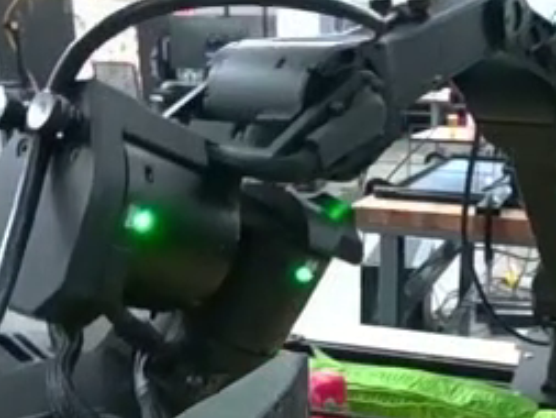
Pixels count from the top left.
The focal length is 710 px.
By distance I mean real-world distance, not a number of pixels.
distance from the spot at pixel [412, 353] to the spot at pixel [390, 295] = 113.1 centimeters
nearer to lens (the spot at pixel [216, 260] / the spot at pixel [376, 188]) = the spot at pixel [216, 260]
point-to-point distance the spot at pixel [530, 348]–the spot at pixel [493, 372] = 5.7 centimeters
depth to the spot at pixel [390, 295] = 192.9 centimeters
depth at the spot at pixel [493, 372] = 75.5 centimeters
